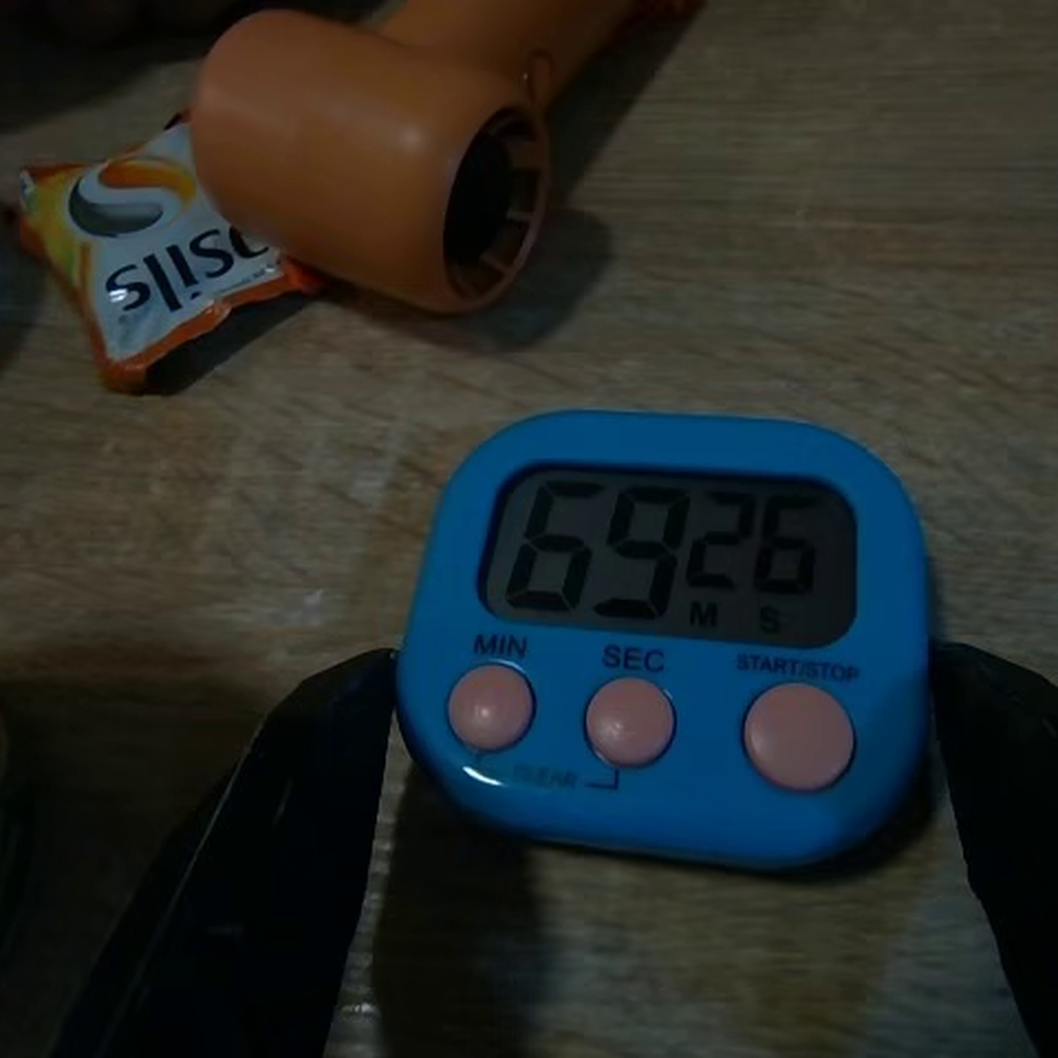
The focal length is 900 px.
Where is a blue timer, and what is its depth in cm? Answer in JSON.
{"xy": [662, 631], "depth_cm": 11.0}
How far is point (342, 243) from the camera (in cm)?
15.3
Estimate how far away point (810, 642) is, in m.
0.107
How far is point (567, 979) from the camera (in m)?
0.112
